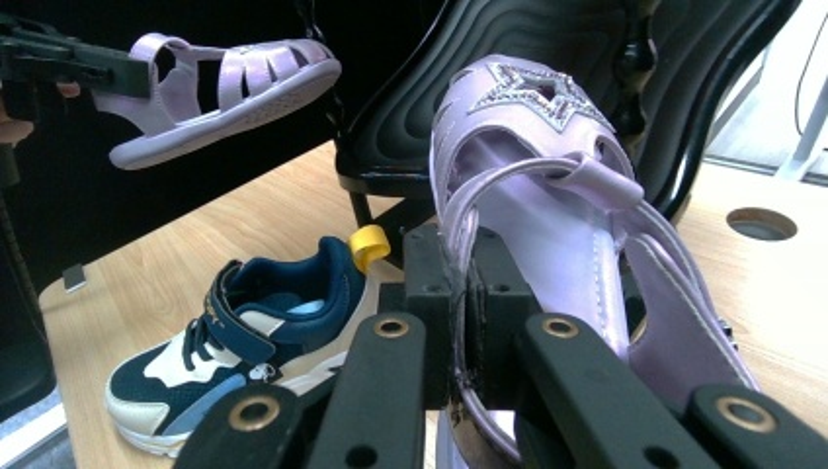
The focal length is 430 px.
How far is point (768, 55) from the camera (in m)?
2.015
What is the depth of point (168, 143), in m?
0.292
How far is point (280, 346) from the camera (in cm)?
26.7
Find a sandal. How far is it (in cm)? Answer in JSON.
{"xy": [278, 73], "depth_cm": 27.8}
